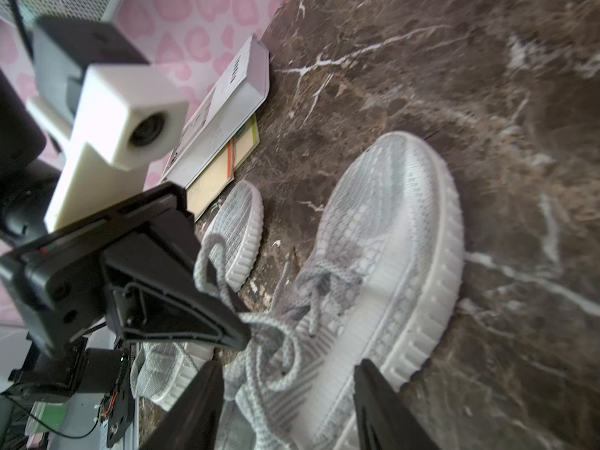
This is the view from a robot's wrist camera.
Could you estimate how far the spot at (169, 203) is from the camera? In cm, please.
15.5cm or so.
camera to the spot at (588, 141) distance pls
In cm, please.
That's 13.9cm.
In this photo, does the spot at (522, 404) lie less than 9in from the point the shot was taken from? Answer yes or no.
Yes.
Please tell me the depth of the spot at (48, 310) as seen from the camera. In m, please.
About 0.112m from the camera.
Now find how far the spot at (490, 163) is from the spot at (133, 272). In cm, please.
roughly 20.9cm
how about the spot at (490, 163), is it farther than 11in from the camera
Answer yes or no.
No.
